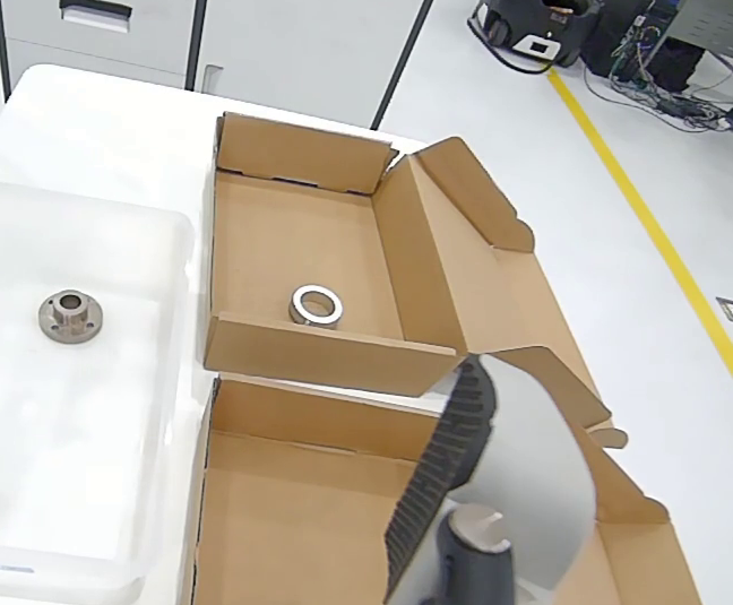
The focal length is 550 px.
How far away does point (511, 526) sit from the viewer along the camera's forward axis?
9.4 centimetres

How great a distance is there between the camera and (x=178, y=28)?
0.969 metres

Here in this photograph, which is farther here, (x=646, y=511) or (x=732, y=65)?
(x=732, y=65)

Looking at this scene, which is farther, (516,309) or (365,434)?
(516,309)

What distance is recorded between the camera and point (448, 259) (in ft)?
1.988

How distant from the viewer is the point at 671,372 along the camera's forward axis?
203.6 cm

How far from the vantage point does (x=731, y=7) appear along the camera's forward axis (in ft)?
12.638

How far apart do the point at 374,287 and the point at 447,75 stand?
108.09 inches

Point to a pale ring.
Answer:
[316,303]

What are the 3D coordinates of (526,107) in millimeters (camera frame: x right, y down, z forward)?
(757, -965, 3158)

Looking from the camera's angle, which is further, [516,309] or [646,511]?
[516,309]

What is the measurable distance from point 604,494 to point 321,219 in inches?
15.89

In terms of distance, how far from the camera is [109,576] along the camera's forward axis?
309 mm

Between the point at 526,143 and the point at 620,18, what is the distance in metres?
1.413

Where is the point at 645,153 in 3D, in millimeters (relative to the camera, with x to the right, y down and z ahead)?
(1364, -740, 3278)

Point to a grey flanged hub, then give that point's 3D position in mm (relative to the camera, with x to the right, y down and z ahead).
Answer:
(69,312), at (-247, 5, 411)

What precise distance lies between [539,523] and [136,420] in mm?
372

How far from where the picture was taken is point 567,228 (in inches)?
96.24

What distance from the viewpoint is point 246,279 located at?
551mm
